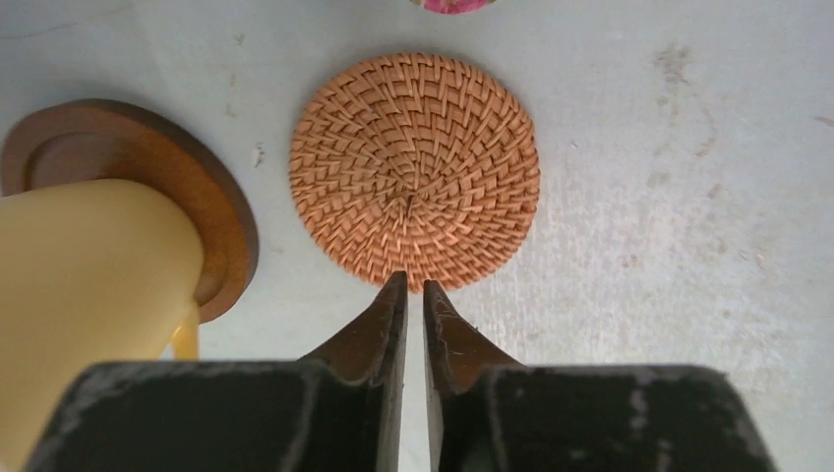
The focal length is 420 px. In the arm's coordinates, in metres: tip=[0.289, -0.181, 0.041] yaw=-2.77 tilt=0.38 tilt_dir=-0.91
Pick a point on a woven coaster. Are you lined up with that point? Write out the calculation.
Woven coaster: pixel (415, 157)
Spot straight below the gripper: (422, 239)
Error right in the image ~ -0.003 m
Error up in the image ~ 0.036 m
Image right, in the arm's axes = (cos(yaw), sin(yaw)) = (cos(-2.77), sin(-2.77)) = (-0.932, -0.363)
Image up, in the arm's axes = (-sin(yaw), cos(yaw)) = (0.363, -0.932)
Move = error right * image right + error up * image up = -0.003 * (-0.932, -0.363) + 0.036 * (0.363, -0.932) = (0.016, -0.032) m
Target = tip + move = (0.289, -0.181) + (0.016, -0.032) = (0.305, -0.213) m
Distance to move = sqrt(0.016**2 + (-0.032)**2) = 0.036 m
Lined up (within 0.02 m)? 0.036 >= 0.02, so no
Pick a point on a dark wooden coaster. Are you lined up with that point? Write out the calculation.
Dark wooden coaster: pixel (85, 140)
Spot straight below the gripper: (422, 239)
Error right in the image ~ -0.134 m
Error up in the image ~ 0.040 m
Image right, in the arm's axes = (cos(yaw), sin(yaw)) = (cos(-2.77), sin(-2.77)) = (-0.932, -0.363)
Image up, in the arm's axes = (-sin(yaw), cos(yaw)) = (0.363, -0.932)
Move = error right * image right + error up * image up = -0.134 * (-0.932, -0.363) + 0.040 * (0.363, -0.932) = (0.139, 0.011) m
Target = tip + move = (0.289, -0.181) + (0.139, 0.011) = (0.428, -0.170) m
Distance to move = sqrt(0.139**2 + 0.011**2) = 0.139 m
Lined up (within 0.02 m)? 0.139 >= 0.02, so no
